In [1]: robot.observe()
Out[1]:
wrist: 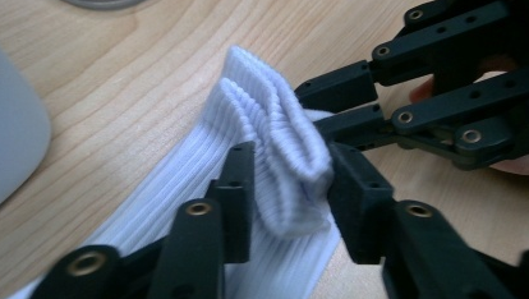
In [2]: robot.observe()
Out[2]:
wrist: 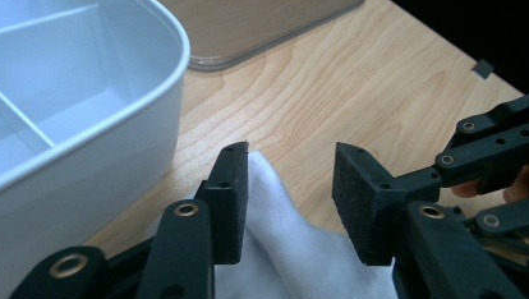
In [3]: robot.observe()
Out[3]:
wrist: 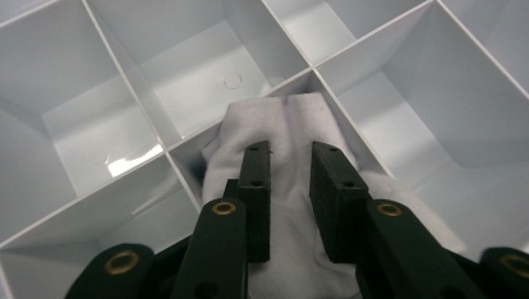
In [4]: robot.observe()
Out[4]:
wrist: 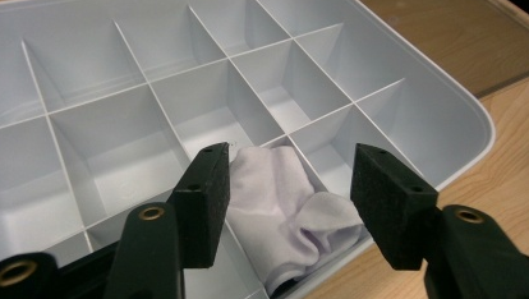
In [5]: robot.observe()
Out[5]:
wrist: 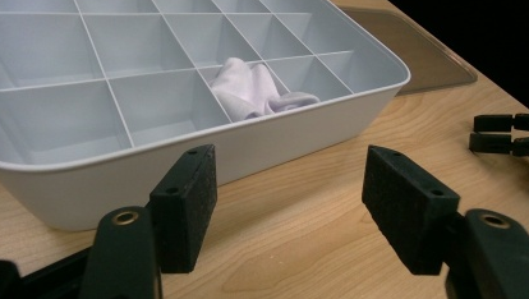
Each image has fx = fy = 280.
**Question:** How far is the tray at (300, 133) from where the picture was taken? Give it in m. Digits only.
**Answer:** 0.207

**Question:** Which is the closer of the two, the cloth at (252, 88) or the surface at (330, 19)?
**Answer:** cloth at (252, 88)

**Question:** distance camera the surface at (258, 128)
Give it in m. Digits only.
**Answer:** 0.165

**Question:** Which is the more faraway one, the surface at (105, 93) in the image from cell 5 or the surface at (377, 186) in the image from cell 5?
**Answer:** surface at (105, 93) in the image from cell 5

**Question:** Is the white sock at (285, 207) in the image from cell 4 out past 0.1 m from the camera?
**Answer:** yes

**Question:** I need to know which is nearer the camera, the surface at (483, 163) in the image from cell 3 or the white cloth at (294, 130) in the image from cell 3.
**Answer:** white cloth at (294, 130) in the image from cell 3

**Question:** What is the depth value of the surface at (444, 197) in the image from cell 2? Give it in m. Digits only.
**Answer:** 0.216

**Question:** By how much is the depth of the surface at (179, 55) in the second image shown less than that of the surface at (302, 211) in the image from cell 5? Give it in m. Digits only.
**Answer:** 0.118

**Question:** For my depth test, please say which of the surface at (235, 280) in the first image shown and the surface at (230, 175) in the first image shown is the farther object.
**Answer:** surface at (235, 280) in the first image shown

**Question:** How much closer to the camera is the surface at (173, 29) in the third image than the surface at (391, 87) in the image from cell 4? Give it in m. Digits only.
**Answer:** 0.065

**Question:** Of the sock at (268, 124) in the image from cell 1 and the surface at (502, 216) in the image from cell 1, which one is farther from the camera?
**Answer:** surface at (502, 216) in the image from cell 1

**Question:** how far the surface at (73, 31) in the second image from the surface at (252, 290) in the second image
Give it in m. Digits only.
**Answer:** 0.152

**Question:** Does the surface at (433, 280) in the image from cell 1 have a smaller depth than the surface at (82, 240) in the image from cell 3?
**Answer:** yes

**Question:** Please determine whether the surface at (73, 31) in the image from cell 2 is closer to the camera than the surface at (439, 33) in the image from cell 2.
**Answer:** yes

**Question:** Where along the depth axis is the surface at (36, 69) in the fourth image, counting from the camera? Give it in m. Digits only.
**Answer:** 0.190

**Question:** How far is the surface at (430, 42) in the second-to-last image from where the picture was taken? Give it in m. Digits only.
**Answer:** 0.356

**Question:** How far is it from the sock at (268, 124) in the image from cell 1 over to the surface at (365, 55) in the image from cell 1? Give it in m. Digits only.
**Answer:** 0.114

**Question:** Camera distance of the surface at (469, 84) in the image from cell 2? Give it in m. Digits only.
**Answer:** 0.332

